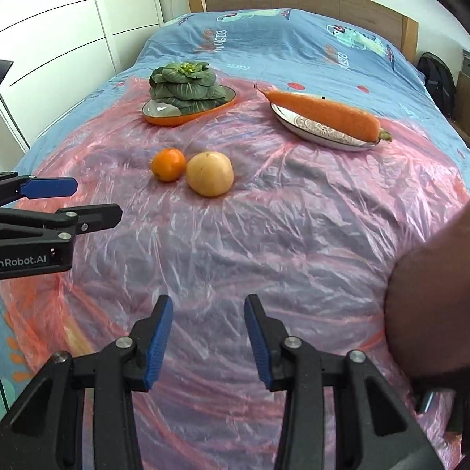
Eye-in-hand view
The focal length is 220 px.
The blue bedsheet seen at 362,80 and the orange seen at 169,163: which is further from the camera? the blue bedsheet
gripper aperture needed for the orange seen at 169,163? 41mm
